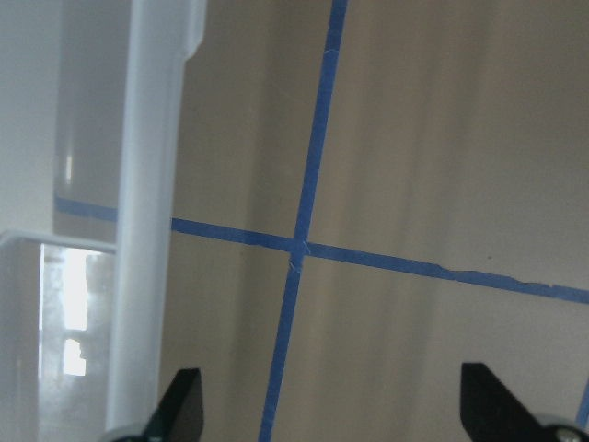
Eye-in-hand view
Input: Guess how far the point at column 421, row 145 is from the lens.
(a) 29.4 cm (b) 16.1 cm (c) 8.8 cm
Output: (a) 29.4 cm
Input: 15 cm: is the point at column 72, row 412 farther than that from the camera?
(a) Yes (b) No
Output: (a) Yes
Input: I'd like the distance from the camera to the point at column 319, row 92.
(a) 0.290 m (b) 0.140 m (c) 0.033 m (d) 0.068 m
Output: (a) 0.290 m
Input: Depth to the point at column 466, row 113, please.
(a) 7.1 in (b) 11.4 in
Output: (b) 11.4 in
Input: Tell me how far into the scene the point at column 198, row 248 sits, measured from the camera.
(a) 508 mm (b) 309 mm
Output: (b) 309 mm
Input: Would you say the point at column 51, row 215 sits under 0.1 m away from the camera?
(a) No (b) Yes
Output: (a) No
